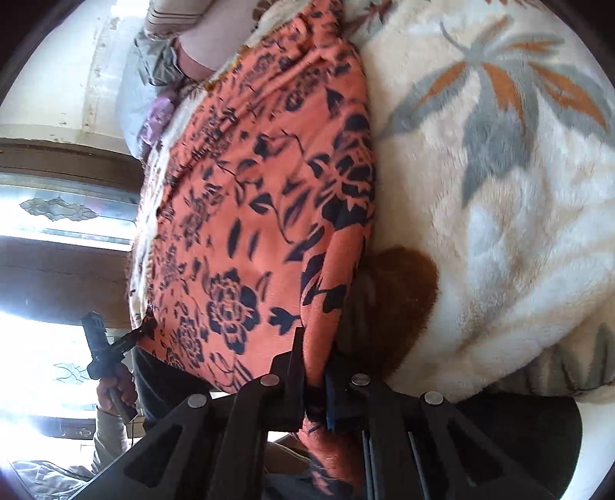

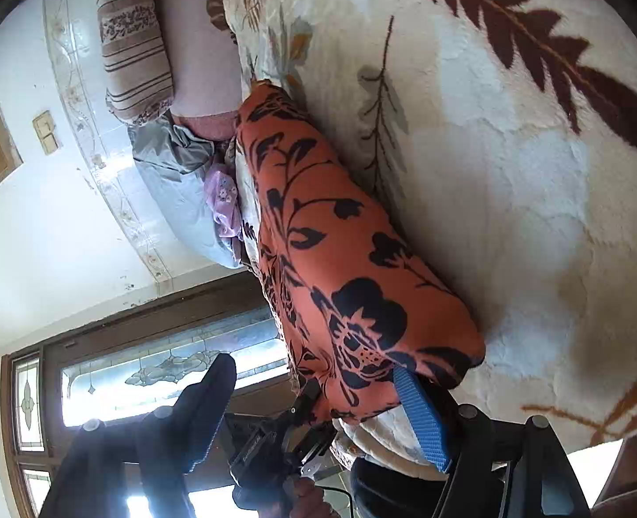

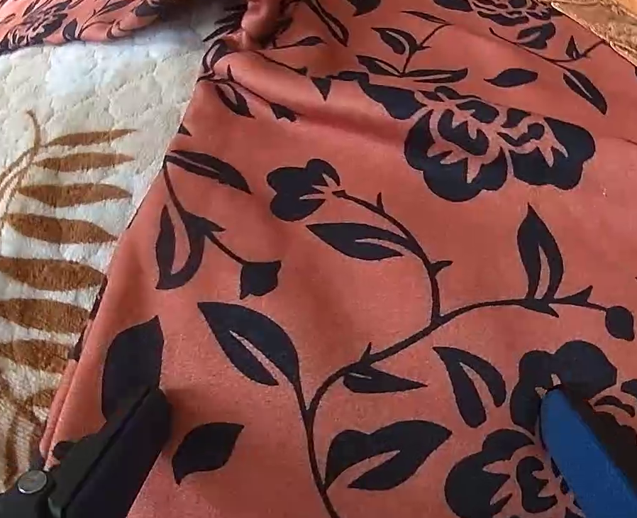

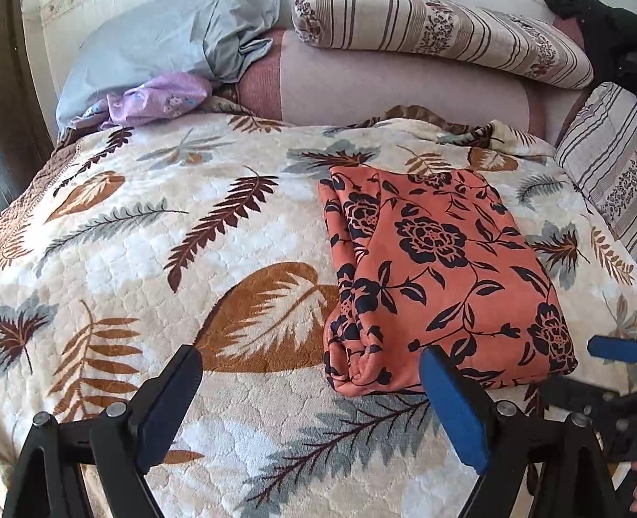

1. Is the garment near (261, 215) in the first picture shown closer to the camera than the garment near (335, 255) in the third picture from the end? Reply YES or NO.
NO
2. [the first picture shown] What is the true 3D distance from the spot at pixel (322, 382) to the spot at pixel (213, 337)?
15.5cm
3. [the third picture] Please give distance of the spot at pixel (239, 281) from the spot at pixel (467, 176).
7.4cm
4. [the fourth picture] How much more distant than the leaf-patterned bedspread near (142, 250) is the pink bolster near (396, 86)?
22.7cm
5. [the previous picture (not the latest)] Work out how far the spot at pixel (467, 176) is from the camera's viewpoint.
12.6cm
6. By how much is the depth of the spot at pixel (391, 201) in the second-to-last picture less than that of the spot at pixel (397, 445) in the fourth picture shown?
4.3cm
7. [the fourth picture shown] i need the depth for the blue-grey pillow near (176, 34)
45.6cm
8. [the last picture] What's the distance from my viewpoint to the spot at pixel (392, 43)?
44.0cm
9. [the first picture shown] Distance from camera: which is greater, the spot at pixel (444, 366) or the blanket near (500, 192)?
the spot at pixel (444, 366)
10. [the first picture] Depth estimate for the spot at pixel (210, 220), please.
23.9cm
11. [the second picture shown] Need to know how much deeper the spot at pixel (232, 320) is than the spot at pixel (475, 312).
112.1cm
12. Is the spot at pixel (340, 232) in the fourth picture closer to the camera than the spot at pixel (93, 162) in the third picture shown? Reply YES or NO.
NO
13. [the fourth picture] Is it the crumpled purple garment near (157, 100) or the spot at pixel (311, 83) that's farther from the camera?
the spot at pixel (311, 83)
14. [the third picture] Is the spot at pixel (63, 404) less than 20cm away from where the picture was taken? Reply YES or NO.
YES
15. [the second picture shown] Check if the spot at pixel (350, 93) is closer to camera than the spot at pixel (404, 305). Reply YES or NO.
NO
